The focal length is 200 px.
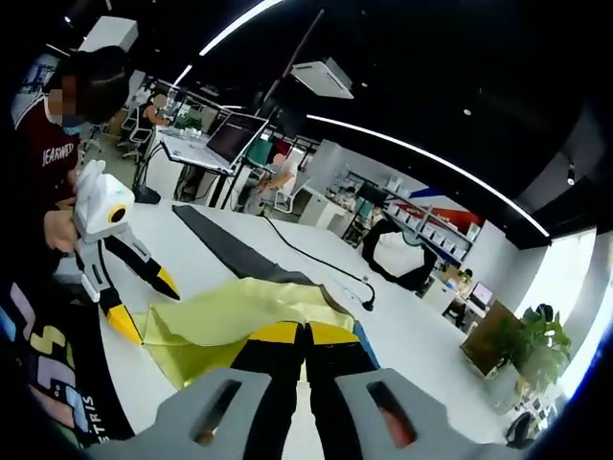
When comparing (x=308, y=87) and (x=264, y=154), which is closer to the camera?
(x=264, y=154)

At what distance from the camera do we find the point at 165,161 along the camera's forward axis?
1.580 metres

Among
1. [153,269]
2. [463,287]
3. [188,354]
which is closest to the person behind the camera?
[188,354]

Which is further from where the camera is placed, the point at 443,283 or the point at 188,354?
the point at 443,283

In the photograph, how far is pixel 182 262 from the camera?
32.5 cm

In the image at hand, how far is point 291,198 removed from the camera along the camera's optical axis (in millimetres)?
2625

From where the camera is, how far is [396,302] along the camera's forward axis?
0.703m

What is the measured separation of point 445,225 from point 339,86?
3.890 meters

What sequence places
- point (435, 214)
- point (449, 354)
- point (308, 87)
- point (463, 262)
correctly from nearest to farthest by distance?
point (449, 354), point (308, 87), point (463, 262), point (435, 214)

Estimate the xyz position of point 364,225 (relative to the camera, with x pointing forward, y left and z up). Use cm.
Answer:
(434.6, -133.0, 8.3)

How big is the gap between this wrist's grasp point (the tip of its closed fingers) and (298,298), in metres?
0.304

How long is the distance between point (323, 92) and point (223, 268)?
3704mm

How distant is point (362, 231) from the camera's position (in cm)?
433.6

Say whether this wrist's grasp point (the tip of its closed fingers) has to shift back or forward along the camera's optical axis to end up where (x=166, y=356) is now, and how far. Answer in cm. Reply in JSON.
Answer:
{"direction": "forward", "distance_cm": 2.8}

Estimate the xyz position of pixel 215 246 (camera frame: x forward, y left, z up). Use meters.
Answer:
(0.434, 0.207, -0.040)

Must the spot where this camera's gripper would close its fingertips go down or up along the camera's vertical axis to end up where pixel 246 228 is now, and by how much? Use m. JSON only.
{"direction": "up", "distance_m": 0.058}

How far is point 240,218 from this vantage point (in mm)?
690

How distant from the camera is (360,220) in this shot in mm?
4236

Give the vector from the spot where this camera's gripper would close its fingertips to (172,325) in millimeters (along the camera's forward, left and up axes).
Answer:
(70, 181, -68)

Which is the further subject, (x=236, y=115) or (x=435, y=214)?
(x=435, y=214)

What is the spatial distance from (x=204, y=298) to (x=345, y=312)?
301 mm

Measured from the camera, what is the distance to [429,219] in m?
4.318

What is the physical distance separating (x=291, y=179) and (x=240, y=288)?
226.5cm

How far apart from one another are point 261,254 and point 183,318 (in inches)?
12.56

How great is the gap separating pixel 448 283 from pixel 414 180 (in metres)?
3.350

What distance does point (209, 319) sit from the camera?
24.4 cm

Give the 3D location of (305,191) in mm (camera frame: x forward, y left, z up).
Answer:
(4006, -13, 767)
